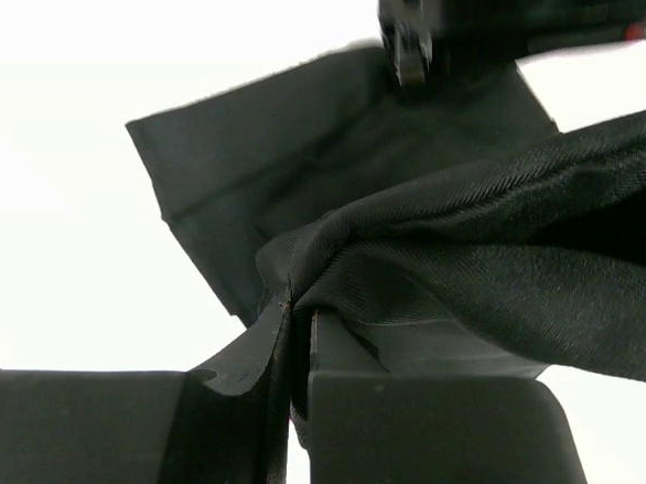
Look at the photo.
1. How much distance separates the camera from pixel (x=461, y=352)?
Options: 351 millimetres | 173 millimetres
173 millimetres
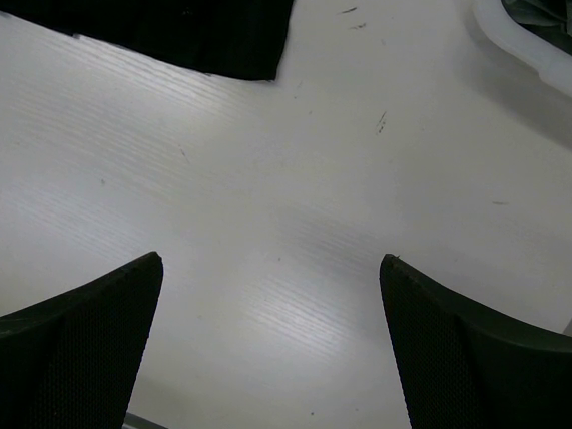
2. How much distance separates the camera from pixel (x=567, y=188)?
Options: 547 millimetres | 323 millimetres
323 millimetres
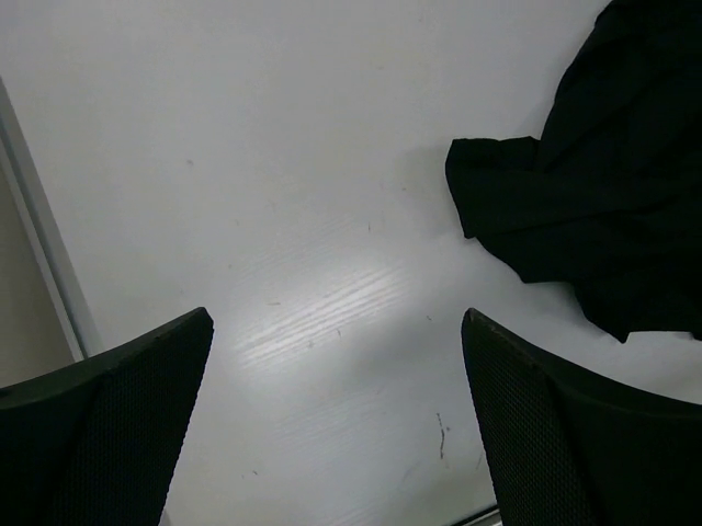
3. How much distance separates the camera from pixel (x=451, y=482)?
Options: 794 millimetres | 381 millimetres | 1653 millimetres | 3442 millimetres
381 millimetres
